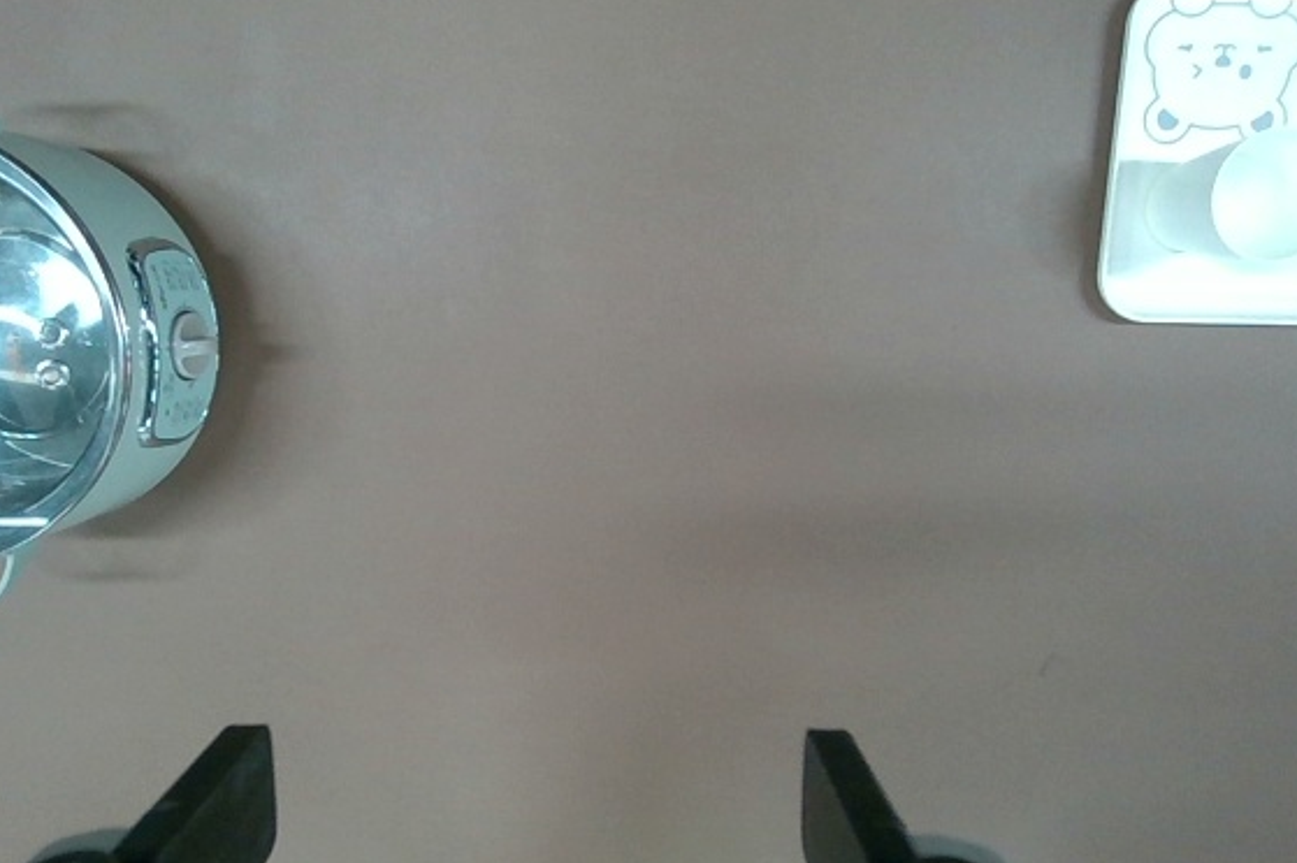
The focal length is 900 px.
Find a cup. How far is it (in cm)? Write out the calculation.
Position in the image: (1263, 198)
Endpoints: (1236, 144), (1236, 258)
Span in the image = 258 - 144 = 114 px
Actual span ≈ 6.4 cm
Depth = focal length * actual span / span in the image = 900 * 6.4 / 114 = 50.5 cm
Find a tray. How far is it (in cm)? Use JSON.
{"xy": [1142, 256], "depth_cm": 59.6}
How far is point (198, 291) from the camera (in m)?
0.544
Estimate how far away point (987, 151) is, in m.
0.590
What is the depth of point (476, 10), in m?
0.578
